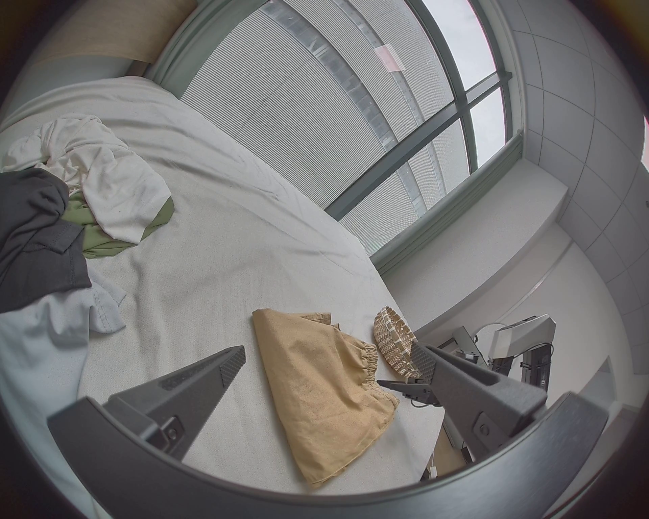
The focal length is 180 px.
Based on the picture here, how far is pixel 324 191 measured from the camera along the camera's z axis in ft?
4.381

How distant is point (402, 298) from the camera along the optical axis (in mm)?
1890

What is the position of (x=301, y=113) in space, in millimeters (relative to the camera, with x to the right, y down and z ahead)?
(-138, -906, 879)

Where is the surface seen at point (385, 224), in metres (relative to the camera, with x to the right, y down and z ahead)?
(0.613, -0.353, 1.651)

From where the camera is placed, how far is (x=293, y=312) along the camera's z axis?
0.340 meters

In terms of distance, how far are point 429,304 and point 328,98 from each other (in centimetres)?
205.6

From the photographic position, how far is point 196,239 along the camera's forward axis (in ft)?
0.843

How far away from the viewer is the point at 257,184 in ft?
2.008

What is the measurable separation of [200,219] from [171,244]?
0.093 m

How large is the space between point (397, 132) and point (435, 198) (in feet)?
2.742

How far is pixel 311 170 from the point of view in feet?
3.860

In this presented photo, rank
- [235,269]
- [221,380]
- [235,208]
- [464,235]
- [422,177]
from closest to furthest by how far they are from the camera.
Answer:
[221,380] < [235,269] < [235,208] < [422,177] < [464,235]

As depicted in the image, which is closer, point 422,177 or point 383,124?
point 383,124

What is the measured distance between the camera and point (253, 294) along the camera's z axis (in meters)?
0.287

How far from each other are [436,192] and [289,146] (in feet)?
4.877

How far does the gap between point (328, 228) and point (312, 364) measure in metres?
0.838

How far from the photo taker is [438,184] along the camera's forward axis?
1493 millimetres

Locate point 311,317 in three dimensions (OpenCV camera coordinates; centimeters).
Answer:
(-2.4, 12.1, 35.7)

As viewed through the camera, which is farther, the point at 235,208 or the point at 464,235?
the point at 464,235

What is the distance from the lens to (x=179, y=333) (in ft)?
0.516

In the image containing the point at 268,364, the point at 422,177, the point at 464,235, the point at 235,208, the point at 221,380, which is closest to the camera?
the point at 221,380

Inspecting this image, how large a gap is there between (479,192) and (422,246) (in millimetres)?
978

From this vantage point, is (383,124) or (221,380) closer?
(221,380)
